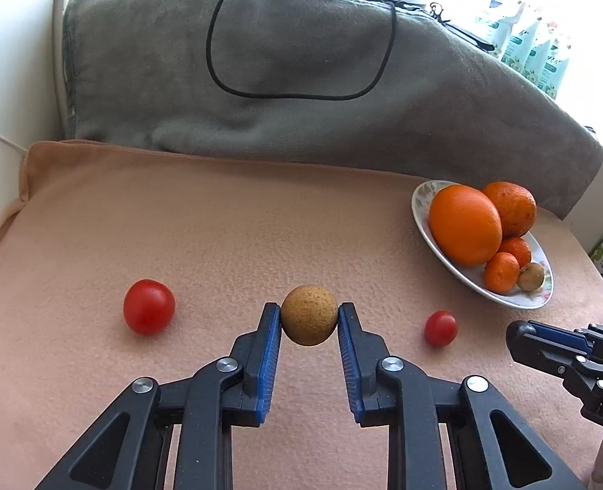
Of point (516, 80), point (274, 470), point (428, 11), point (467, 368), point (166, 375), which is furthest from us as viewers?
point (428, 11)

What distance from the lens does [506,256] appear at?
0.662 ft

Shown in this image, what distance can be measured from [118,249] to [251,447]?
0.164 meters

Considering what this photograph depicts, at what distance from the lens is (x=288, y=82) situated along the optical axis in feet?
0.732

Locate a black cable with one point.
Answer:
[296, 95]

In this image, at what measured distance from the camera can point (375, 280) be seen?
0.683 ft

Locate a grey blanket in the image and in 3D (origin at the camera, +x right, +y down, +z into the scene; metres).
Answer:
[269, 71], at (-0.029, -0.152, 0.213)

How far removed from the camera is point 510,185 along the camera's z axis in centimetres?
22.2

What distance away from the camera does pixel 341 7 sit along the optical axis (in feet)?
0.585

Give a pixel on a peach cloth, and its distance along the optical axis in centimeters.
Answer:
[223,232], 21.4 centimeters

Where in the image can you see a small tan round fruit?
(310,314)

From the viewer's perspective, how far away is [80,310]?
0.462 feet

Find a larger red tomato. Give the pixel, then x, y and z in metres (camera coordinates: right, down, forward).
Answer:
(149,306), at (-0.084, 0.034, 0.138)

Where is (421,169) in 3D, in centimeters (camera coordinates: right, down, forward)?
(13.9, -8.8, 29.9)

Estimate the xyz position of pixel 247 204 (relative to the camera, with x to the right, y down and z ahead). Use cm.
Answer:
(-4.7, -3.5, 24.1)

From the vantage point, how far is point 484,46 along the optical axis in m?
0.230

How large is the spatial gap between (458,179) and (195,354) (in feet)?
1.144

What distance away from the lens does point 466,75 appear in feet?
0.686

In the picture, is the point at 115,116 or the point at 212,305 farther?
the point at 115,116

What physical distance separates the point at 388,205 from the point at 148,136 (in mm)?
266

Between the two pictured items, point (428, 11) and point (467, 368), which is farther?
point (428, 11)

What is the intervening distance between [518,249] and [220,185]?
0.295m
